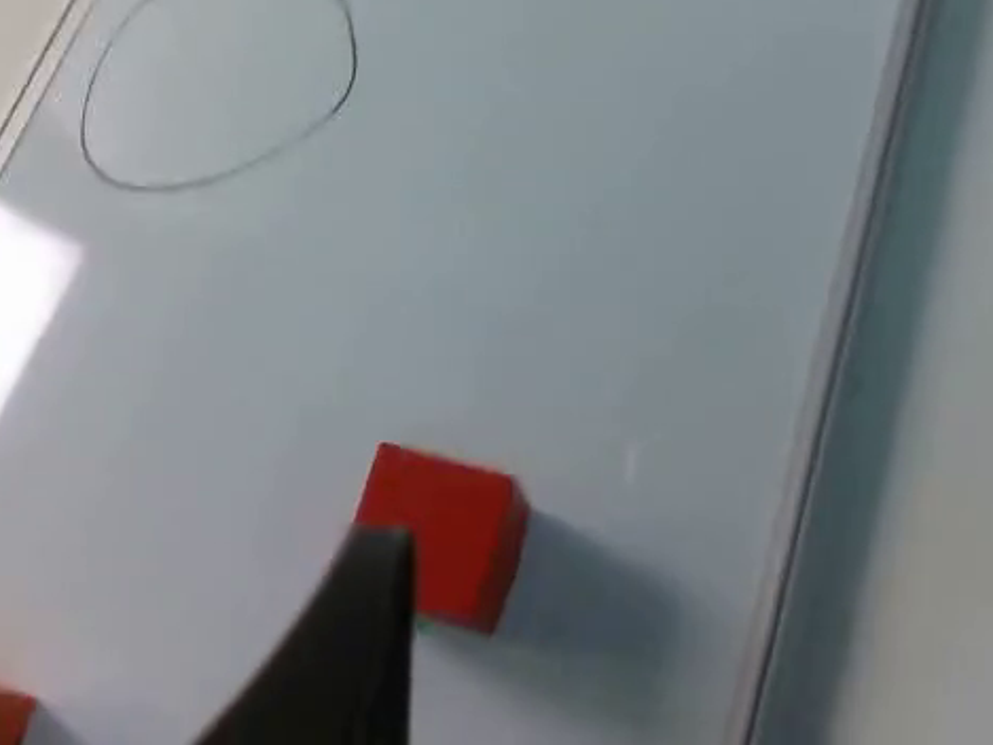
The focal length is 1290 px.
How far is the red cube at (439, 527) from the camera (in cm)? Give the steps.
Actual size ≈ 5.0 cm
Edges: (418, 611), (457, 462)
Size in the image = √((457 - 418)² + (611 - 462)²) = 154 px
Depth = focal length · actual size / size in the image = 1290 · 5.0 / 154 = 41.9 cm
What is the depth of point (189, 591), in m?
0.49
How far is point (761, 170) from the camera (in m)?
0.53
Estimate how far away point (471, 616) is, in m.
0.42
